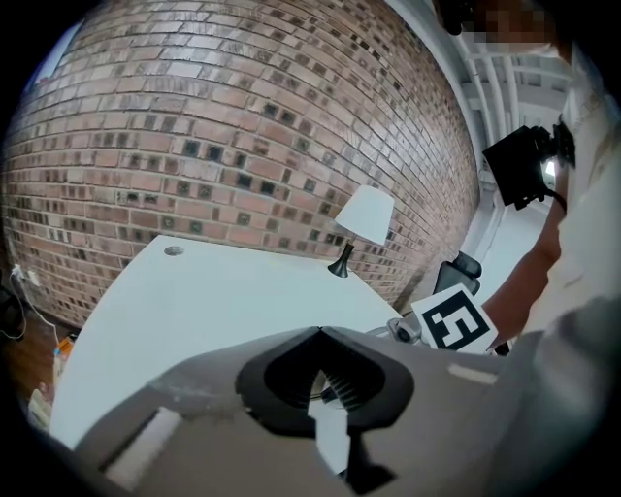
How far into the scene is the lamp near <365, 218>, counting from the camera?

0.477 meters

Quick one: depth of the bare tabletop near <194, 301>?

0.236 meters

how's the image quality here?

a bit soft, with fisheye distortion and dark corners

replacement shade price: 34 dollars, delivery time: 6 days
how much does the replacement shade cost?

the replacement shade costs 34 dollars.

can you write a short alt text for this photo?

a wide-angle gripper view of a white table with a small lamp beside a brick wall.

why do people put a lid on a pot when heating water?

a lid keeps the heat in so the water boils faster.

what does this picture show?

it shows a gripper in front of a mostly empty white table with a small lamp, a brick wall behind it, and part of a person on the right.

